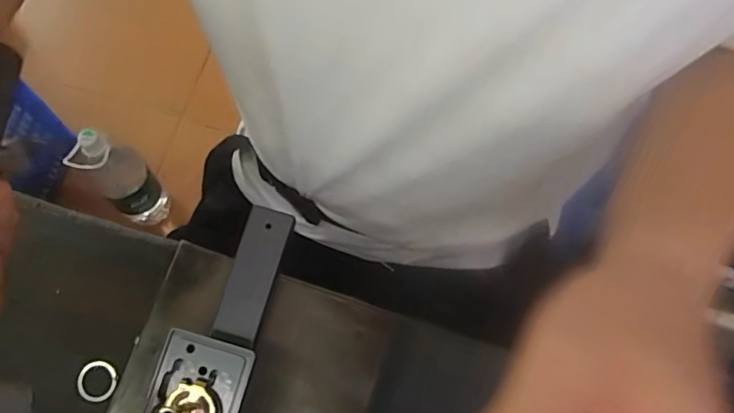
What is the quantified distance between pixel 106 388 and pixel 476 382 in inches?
9.33

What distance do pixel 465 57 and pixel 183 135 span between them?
1033mm

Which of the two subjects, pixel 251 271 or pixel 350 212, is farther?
pixel 350 212

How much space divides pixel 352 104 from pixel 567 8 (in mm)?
128

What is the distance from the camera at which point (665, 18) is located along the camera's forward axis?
0.816ft

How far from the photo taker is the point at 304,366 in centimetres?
32.5

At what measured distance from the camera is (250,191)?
0.536 m

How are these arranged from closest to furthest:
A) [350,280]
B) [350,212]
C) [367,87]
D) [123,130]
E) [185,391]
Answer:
1. [185,391]
2. [367,87]
3. [350,212]
4. [350,280]
5. [123,130]

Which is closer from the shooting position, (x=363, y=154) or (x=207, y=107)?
(x=363, y=154)

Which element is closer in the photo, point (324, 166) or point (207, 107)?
point (324, 166)

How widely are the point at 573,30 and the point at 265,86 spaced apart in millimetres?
179

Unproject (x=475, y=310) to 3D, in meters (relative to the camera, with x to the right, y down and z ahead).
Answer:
(0.097, 0.096, 0.498)

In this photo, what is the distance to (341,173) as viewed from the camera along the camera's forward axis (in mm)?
394

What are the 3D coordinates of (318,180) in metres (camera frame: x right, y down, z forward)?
(-0.038, -0.020, 0.413)

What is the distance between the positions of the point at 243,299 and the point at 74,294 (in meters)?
0.122

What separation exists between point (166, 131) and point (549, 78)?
3.432ft

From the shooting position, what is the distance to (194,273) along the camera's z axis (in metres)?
0.333

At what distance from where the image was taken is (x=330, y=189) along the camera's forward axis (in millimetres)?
421

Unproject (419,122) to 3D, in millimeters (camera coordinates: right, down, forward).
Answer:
(29, -49, 327)

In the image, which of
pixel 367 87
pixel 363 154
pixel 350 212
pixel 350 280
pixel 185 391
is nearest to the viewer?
pixel 185 391

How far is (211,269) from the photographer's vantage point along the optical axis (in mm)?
334

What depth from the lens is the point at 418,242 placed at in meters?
0.451

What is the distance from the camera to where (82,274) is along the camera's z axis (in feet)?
1.130
